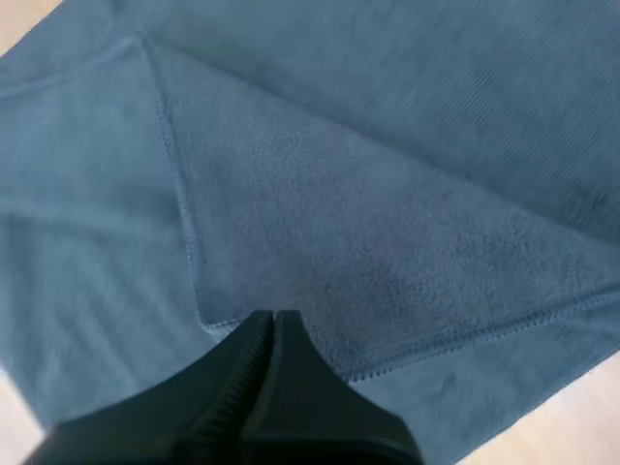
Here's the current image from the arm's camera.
I need to know if point (x=490, y=299) is closer than 5 inches to the camera.
no
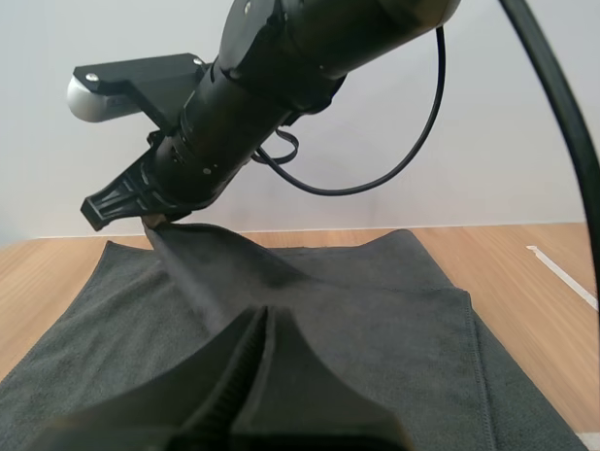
I need to know if point (x=306, y=17) is closer than 20 inches to the camera.
yes
